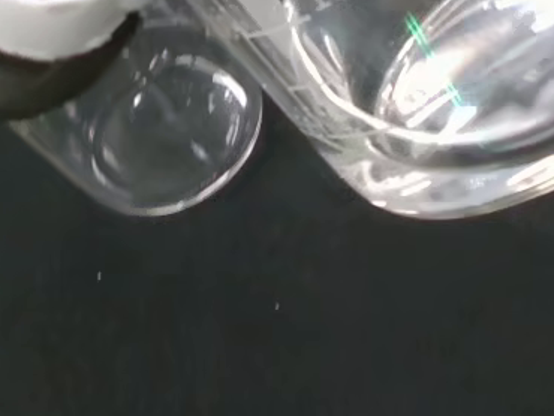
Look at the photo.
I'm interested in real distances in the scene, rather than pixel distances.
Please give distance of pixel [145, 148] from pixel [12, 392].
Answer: Approximately 8.4 centimeters.
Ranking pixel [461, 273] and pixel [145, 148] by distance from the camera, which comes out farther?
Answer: I think pixel [145, 148].
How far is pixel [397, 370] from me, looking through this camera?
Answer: That's 23.7 centimeters.
